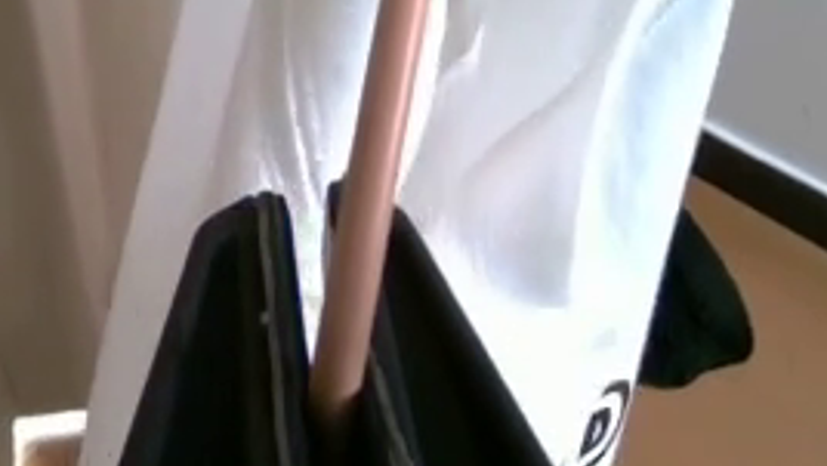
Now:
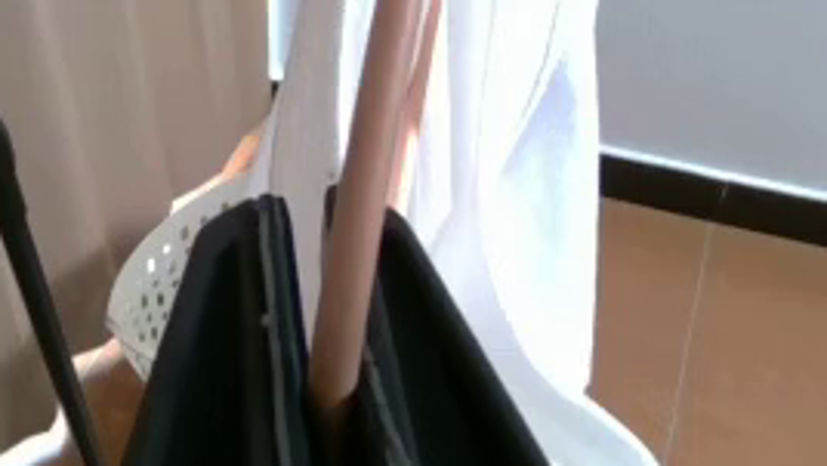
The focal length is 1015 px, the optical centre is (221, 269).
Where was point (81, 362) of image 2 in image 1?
hidden
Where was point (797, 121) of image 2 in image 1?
out of view
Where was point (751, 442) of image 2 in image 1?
out of view
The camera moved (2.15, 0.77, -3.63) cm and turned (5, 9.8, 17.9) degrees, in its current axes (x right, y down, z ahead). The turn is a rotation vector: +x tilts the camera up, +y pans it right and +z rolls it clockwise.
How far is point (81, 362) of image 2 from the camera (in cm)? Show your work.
In image 1: hidden, so can't triangulate
Estimated depth ≈ 148.6 cm
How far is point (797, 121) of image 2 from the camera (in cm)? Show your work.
In image 1: out of view, so can't triangulate
Estimated depth ≈ 150.2 cm
